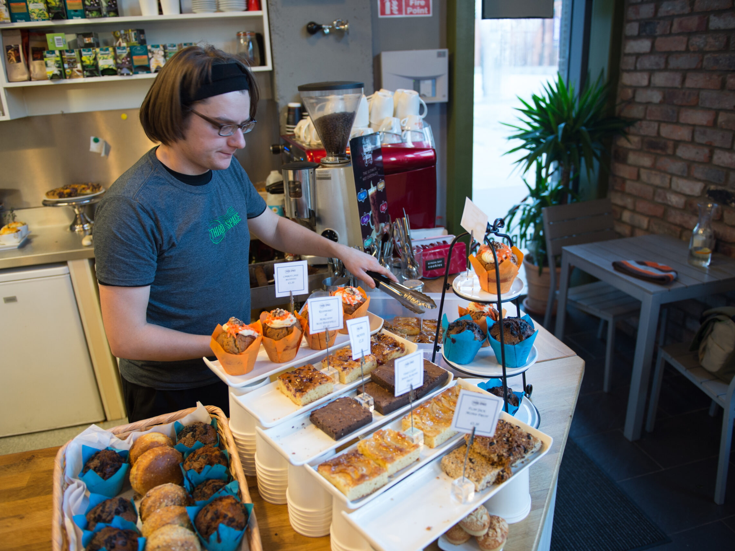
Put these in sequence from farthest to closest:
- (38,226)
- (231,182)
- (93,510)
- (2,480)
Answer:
(38,226)
(231,182)
(2,480)
(93,510)

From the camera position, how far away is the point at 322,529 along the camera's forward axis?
1078 millimetres

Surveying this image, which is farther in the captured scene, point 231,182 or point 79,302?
point 79,302

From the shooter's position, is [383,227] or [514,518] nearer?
[514,518]

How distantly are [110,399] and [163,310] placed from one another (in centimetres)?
182

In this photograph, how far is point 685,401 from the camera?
2.97 meters

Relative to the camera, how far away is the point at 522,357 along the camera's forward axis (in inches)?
51.9

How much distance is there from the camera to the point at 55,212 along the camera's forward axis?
3.16m

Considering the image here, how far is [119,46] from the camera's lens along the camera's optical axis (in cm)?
287

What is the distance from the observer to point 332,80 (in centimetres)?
304

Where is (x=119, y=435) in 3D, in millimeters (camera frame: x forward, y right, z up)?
(1255, -583, -375)

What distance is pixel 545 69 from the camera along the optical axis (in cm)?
428

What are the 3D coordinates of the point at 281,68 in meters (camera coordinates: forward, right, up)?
(2.97, -0.48, 1.15)

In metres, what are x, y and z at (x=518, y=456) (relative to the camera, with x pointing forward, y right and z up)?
(1.05, 0.29, -0.35)

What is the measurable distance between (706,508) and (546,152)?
220cm

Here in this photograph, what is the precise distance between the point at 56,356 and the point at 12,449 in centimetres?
55

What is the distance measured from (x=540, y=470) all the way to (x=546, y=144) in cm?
273

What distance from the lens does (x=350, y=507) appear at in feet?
3.08

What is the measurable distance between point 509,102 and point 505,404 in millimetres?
3834

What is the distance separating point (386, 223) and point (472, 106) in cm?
152

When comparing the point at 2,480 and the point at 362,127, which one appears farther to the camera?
the point at 362,127

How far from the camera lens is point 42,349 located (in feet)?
9.19

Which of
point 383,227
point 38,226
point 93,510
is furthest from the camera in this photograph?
point 38,226
